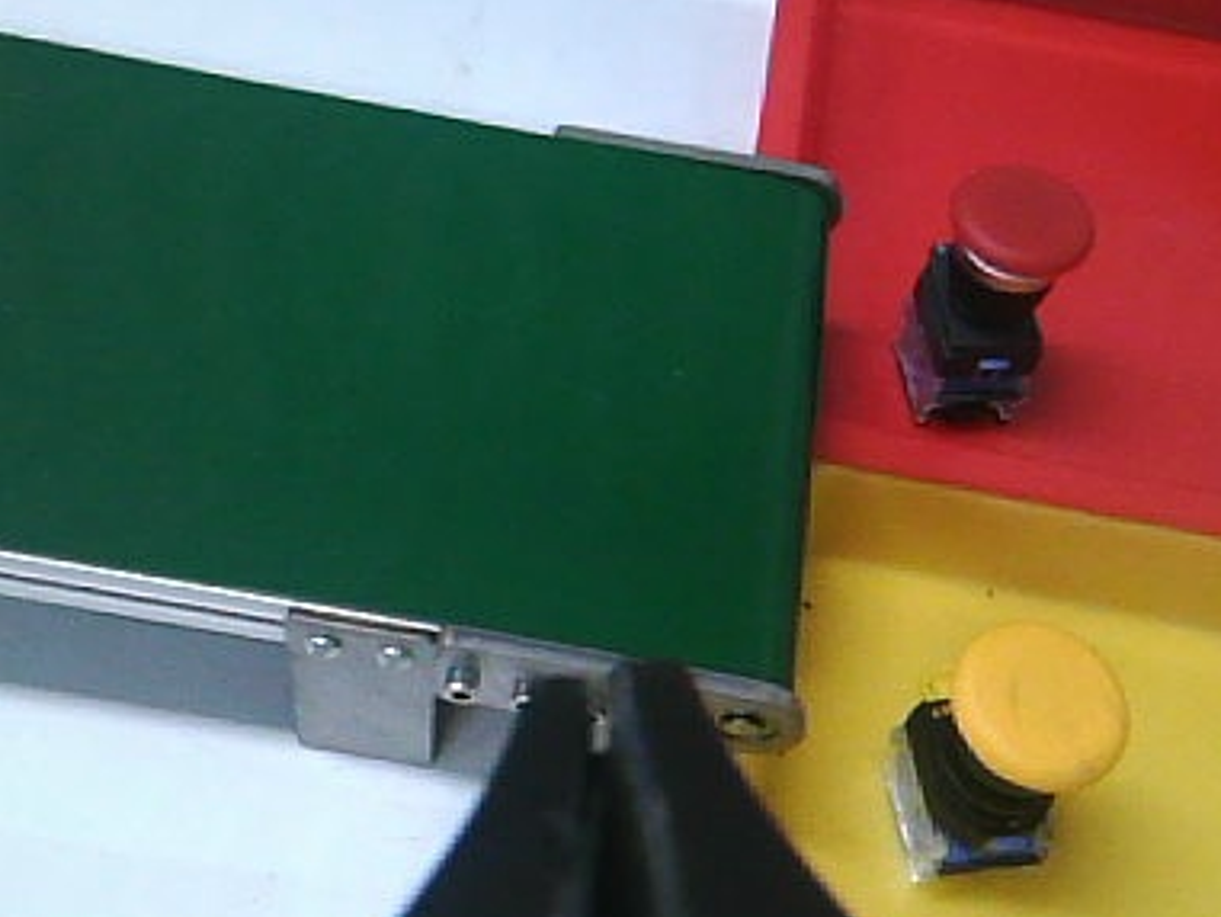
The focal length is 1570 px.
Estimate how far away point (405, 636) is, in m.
0.338
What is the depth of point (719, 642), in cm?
34.2
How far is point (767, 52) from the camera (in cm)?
55.1
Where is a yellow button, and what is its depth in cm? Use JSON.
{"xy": [1036, 697], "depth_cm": 33.5}
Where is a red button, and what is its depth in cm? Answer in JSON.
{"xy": [1020, 216], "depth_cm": 41.1}
